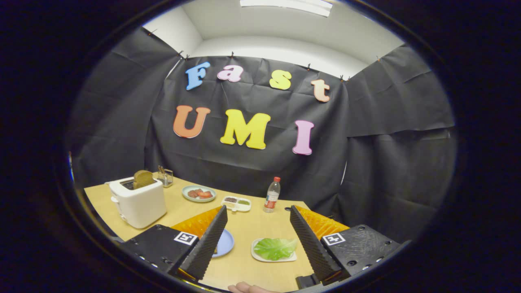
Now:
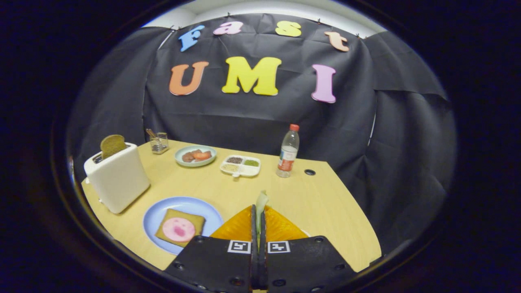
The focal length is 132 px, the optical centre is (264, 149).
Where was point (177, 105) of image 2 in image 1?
[179, 146]
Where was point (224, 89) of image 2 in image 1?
[222, 140]
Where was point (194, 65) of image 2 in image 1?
[198, 109]
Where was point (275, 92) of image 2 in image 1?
[263, 147]
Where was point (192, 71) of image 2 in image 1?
[195, 115]
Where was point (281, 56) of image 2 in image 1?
[270, 112]
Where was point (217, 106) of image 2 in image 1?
[215, 153]
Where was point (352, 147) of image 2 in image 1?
[326, 188]
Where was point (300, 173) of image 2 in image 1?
[281, 210]
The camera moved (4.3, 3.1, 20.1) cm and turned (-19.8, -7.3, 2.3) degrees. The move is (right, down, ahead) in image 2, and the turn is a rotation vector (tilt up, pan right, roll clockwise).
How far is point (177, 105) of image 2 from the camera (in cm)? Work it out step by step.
Same point in image 1: (179, 146)
Lens distortion: too large to triangulate
Depth ≈ 74.2 cm
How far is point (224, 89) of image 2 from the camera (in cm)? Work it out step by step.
Same point in image 1: (222, 140)
Lens distortion: too large to triangulate
Depth ≈ 73.0 cm
